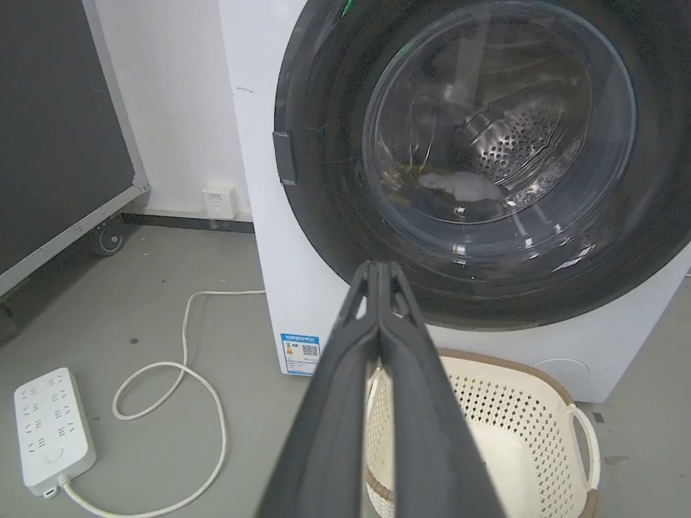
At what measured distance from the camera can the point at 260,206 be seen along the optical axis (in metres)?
0.489

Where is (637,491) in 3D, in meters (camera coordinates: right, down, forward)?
(0.462, 0.373, 0.503)

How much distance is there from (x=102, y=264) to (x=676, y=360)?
1.519 meters

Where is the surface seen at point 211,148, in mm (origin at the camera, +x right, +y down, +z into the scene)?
(-393, -326, 1071)

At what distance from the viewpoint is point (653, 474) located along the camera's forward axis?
1.705 feet

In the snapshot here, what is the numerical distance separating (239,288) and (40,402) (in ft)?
1.438

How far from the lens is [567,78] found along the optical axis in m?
0.348

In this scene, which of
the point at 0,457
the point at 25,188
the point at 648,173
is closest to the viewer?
the point at 648,173

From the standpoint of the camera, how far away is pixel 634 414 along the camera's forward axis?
1.986 ft

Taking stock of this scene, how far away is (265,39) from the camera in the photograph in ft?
1.214

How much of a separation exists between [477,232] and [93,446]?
712 millimetres

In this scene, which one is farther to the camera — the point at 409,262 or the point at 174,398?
the point at 174,398

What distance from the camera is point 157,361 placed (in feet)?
2.567

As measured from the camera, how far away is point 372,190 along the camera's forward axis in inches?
18.09

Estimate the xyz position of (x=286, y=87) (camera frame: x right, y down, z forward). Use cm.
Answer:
(-6.2, -17.9, 37.0)

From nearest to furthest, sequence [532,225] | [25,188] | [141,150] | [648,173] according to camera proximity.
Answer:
[648,173] < [532,225] < [25,188] < [141,150]

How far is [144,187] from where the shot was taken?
3.830ft

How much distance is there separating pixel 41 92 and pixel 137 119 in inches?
10.84

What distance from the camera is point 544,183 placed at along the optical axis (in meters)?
0.421

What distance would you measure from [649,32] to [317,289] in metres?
0.496

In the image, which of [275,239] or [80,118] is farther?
[80,118]

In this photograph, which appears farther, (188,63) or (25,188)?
(188,63)

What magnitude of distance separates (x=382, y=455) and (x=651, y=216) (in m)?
0.497
